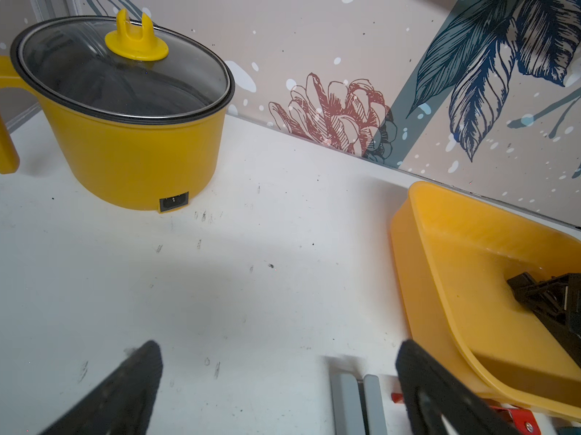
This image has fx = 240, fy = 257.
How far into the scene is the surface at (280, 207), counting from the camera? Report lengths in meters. 0.338 m.
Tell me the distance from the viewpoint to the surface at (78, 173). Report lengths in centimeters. 22.7 cm.
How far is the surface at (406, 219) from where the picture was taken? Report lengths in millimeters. 331 mm.
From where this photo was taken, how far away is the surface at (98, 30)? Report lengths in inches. 8.3 in.
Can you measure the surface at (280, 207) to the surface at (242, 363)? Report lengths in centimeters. 18.3 cm.
